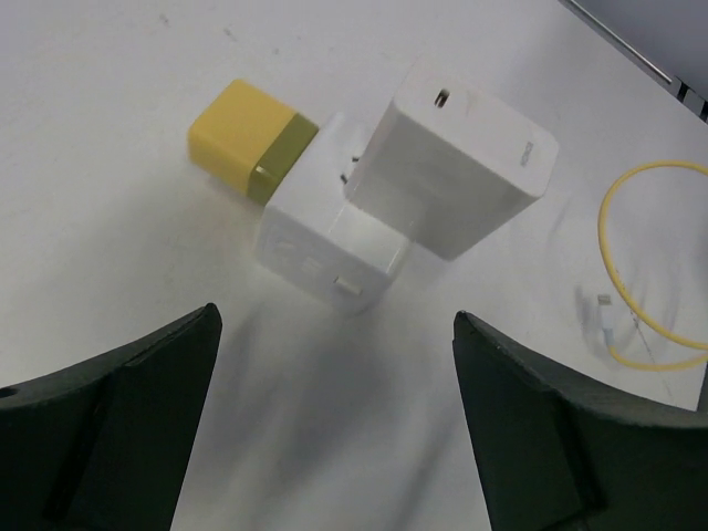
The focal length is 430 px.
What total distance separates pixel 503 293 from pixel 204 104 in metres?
0.203

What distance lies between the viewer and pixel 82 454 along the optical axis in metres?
0.076

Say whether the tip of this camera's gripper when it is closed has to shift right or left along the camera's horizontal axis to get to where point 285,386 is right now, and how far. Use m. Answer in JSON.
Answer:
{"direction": "left", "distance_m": 0.025}

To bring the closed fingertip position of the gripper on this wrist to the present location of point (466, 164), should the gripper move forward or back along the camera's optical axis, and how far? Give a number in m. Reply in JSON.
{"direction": "back", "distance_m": 0.020}

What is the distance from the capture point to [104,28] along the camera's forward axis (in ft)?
0.780

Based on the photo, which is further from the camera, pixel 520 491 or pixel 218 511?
pixel 218 511

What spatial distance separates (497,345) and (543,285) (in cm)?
17.8

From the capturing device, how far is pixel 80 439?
7.5cm

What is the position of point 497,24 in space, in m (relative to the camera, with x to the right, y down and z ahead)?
(0.117, -0.196, 0.346)

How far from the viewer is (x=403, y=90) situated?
0.128 metres

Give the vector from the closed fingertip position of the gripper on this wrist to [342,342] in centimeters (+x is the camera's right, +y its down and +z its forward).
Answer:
(0.1, 1.9, 6.6)

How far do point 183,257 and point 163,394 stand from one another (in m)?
0.112

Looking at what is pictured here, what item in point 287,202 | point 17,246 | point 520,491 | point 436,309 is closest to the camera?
point 520,491

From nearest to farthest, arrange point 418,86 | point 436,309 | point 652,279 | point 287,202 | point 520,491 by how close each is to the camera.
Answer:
point 520,491
point 418,86
point 287,202
point 436,309
point 652,279

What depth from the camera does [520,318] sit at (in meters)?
0.253

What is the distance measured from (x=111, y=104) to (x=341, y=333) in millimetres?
168

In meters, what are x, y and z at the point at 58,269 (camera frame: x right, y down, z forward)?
(-0.130, 0.000, 0.189)

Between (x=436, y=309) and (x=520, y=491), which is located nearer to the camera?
(x=520, y=491)

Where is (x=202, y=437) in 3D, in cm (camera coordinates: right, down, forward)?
(-6.3, 7.2, 18.3)

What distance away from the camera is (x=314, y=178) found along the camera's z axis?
173mm

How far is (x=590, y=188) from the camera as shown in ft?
1.018

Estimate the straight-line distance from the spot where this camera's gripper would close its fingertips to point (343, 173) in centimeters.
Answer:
6.4

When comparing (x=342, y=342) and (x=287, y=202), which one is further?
(x=342, y=342)

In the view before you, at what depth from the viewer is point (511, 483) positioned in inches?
3.70

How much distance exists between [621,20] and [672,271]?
0.952 ft

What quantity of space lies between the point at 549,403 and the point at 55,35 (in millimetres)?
286

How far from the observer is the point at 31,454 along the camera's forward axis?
64mm
